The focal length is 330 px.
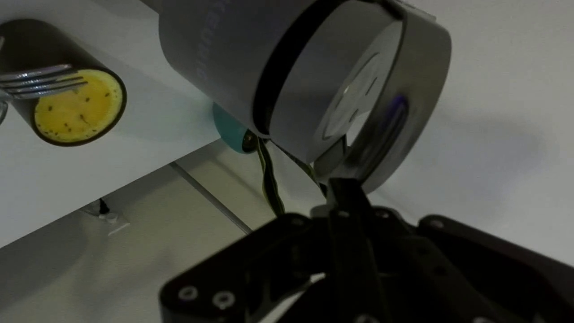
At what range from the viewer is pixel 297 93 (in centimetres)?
19.3

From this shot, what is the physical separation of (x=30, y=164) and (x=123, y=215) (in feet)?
2.38

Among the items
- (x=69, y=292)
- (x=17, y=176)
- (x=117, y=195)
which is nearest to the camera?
(x=17, y=176)

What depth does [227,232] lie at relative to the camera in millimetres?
1199

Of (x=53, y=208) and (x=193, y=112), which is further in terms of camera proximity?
(x=193, y=112)

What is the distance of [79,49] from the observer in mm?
344

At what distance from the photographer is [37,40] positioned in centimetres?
31.9

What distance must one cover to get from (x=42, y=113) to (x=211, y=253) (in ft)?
2.94

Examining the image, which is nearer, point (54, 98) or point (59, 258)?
point (54, 98)

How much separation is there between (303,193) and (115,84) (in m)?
0.87

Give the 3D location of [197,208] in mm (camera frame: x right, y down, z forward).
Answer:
(-337, 173, 1233)

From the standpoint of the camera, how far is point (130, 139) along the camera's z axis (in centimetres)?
56.9

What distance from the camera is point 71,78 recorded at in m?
0.21

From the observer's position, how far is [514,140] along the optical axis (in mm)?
691

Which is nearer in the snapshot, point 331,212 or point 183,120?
point 331,212

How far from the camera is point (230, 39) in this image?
202 mm

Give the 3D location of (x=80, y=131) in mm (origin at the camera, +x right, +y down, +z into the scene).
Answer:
(-217, -33, 346)

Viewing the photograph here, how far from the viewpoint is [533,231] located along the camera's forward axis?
749 mm

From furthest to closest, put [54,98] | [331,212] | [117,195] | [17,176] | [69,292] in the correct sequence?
[117,195] → [69,292] → [17,176] → [54,98] → [331,212]

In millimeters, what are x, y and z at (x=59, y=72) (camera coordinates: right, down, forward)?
(-141, -56, 205)

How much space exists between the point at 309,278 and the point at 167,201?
3.890 ft

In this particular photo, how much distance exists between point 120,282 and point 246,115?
3.161 feet

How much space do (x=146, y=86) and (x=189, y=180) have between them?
1.162 ft
